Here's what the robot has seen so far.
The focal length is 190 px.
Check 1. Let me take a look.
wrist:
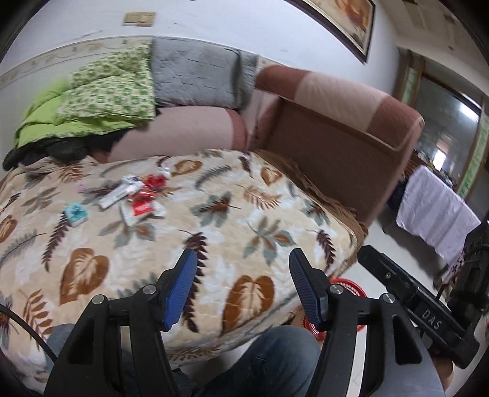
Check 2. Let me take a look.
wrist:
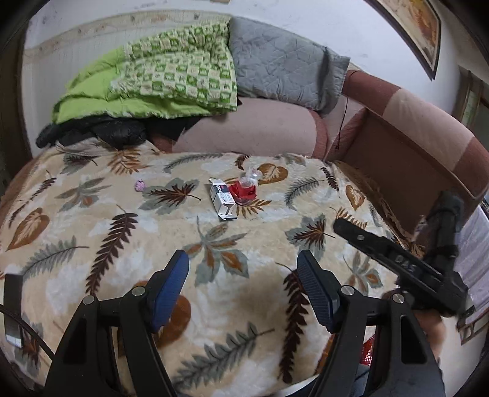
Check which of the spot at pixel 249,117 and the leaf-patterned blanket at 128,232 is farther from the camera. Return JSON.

{"estimate": "spot at pixel 249,117"}

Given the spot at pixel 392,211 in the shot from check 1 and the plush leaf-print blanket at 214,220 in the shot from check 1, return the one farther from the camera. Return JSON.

{"estimate": "spot at pixel 392,211 in the shot from check 1"}

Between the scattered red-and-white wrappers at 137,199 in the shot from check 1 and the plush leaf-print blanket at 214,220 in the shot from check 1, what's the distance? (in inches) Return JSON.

{"estimate_in": 8.5}

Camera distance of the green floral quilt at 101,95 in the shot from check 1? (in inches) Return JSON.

{"estimate_in": 19.5}

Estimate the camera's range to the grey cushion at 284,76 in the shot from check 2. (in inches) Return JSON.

{"estimate_in": 26.5}

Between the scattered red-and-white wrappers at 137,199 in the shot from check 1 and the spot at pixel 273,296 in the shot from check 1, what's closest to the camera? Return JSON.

{"estimate": "spot at pixel 273,296 in the shot from check 1"}

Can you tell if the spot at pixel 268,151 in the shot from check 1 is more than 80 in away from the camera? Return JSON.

{"estimate": false}

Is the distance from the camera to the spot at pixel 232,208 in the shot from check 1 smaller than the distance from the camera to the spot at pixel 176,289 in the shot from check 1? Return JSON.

{"estimate": false}

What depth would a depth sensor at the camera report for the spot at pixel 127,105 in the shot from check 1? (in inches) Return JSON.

{"estimate_in": 22.4}

